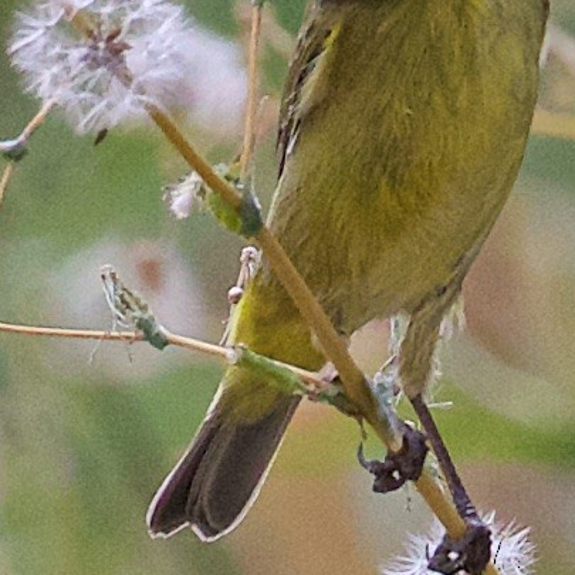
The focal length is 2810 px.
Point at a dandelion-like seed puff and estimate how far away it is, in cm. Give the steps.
Pixel: (105, 48)
Endpoints: (12, 58), (188, 30)
Size in pixels = √((188 − 12)² + (58 − 30)²) = 178 px
Real size ≈ 2.1 cm
Depth = focal length × real size ÷ size in pixels = 2810 × 2.1 ÷ 178 = 33.2 cm
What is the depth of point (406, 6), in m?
0.48
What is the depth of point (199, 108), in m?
0.49
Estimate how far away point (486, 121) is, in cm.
45.8
